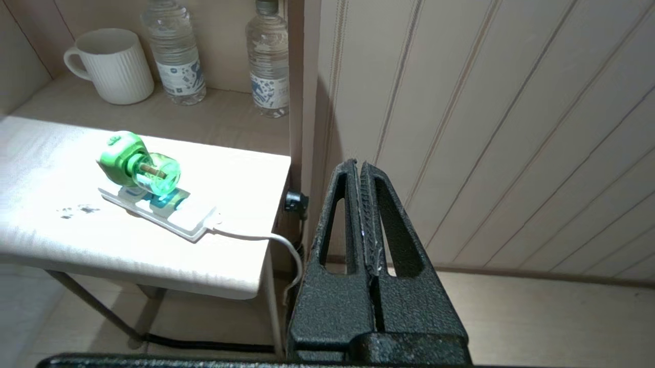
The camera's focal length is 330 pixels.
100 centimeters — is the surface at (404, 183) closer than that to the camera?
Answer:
yep
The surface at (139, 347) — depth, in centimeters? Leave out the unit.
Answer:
91.3
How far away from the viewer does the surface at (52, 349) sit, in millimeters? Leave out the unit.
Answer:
878
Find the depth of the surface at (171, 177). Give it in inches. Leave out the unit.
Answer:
13.9
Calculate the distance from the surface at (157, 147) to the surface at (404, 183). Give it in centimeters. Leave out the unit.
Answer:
48.6
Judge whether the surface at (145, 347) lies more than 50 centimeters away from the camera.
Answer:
yep
